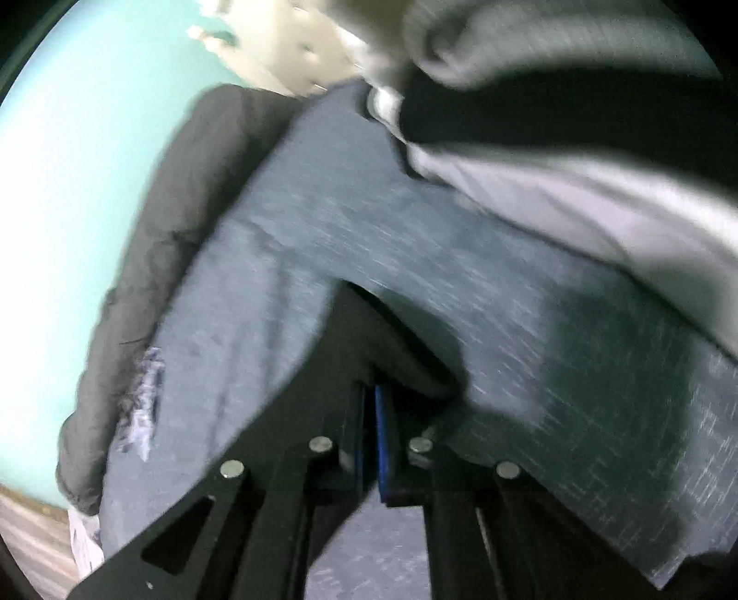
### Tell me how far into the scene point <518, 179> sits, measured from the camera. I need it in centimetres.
Roughly 10 cm.

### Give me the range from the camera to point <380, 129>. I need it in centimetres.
Roughly 31 cm.

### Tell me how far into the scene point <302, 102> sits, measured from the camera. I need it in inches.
Roughly 22 in.

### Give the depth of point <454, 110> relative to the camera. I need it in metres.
Roughly 0.09 m.

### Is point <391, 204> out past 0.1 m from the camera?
Yes.

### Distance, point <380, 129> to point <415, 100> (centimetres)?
Roughly 24 cm.

